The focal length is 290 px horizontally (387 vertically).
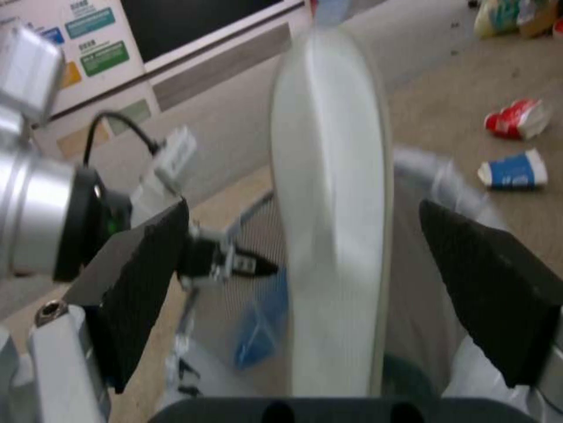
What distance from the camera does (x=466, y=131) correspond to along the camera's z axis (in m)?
0.94

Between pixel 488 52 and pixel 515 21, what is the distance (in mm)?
210

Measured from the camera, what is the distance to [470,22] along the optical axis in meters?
1.81

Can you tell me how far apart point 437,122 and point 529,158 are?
1.243 feet

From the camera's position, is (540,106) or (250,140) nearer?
(540,106)

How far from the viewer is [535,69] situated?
1084 millimetres

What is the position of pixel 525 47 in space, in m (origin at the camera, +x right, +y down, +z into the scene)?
(1.097, -0.548, 1.263)

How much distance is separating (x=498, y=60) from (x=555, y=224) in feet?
3.07

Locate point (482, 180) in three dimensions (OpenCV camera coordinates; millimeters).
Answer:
(524, -58, 733)

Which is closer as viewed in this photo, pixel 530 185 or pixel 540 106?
pixel 530 185

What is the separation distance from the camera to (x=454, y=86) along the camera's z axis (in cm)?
121.9

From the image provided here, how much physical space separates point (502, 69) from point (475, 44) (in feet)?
1.31

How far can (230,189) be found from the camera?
3.831 ft

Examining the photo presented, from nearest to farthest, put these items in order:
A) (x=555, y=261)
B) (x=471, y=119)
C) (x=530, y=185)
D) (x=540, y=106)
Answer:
(x=555, y=261)
(x=530, y=185)
(x=540, y=106)
(x=471, y=119)

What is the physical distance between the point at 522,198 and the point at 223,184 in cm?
100.2

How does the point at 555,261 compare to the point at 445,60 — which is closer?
the point at 555,261

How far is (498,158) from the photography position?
789 millimetres

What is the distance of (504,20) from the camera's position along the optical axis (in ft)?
4.67

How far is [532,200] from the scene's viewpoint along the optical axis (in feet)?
2.13

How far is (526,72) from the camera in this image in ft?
3.58

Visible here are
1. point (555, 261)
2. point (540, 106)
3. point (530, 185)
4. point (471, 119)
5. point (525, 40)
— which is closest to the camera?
point (555, 261)

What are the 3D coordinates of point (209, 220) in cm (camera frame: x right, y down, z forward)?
(-26.2, 2.7, 103.0)

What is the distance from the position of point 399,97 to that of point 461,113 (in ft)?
1.09
